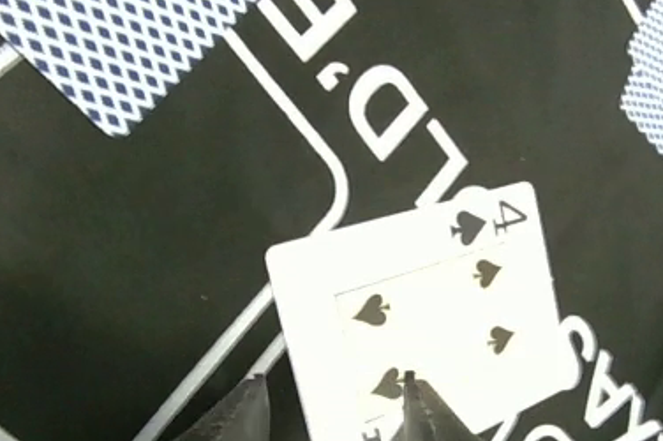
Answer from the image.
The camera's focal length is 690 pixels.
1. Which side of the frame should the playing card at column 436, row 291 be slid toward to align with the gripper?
Left.
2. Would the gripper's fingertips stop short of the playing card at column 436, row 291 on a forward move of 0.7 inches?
Yes.
